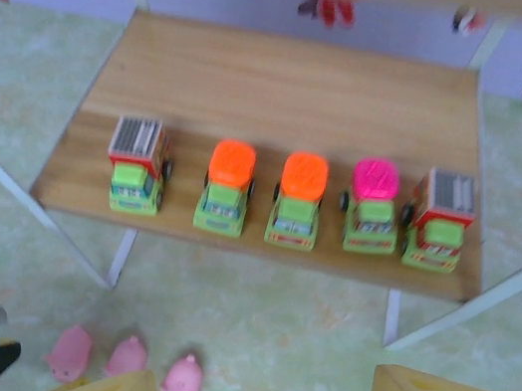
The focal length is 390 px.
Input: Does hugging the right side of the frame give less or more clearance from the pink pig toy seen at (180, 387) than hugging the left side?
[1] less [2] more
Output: [2] more
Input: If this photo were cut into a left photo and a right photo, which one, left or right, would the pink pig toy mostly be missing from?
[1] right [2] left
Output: [1] right
